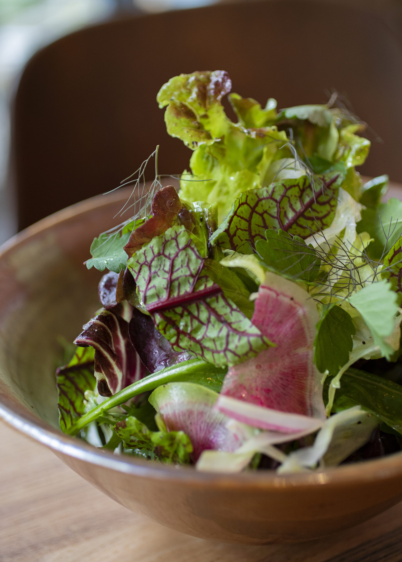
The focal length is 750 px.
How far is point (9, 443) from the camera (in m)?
0.353
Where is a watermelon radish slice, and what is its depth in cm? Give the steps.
Location: (278, 366)
Opposite edges: (270, 428), (288, 280)
Size in pixels = √((288 − 270)² + (428 − 280)²) = 149 px
Actual size ≈ 5.1 cm
Depth = focal length × actual size / size in pixels = 750 × 5.1 / 149 = 25.7 cm
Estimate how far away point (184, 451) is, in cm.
25.1
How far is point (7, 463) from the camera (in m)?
0.340
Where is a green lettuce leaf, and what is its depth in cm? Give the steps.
Location: (192, 302)
Opposite edges: (144, 247), (241, 360)
Size in pixels = √((241 − 144)² + (360 − 247)²) = 149 px
Actual size ≈ 5.2 cm
Depth = focal length × actual size / size in pixels = 750 × 5.2 / 149 = 26.2 cm
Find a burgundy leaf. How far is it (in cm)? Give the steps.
Location: (111, 353)
Opposite edges: (100, 313), (122, 388)
Size in pixels = √((122 − 100)² + (388 − 313)²) = 78 px
Actual size ≈ 3.2 cm
Depth = focal length × actual size / size in pixels = 750 × 3.2 / 78 = 30.8 cm
